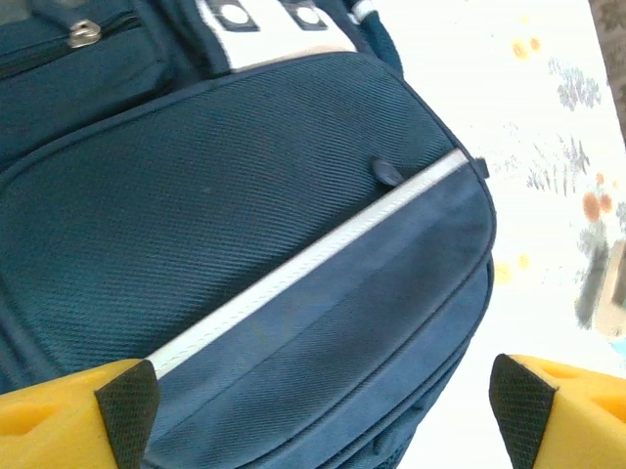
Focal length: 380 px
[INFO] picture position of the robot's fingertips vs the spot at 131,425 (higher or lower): Higher.
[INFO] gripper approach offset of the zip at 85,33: 0.144 meters.
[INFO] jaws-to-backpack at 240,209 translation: Left: 0.037 meters, up: 0.005 meters, forward: 0.095 meters.
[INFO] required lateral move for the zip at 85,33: Left.
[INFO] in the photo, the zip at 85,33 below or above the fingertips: Above.
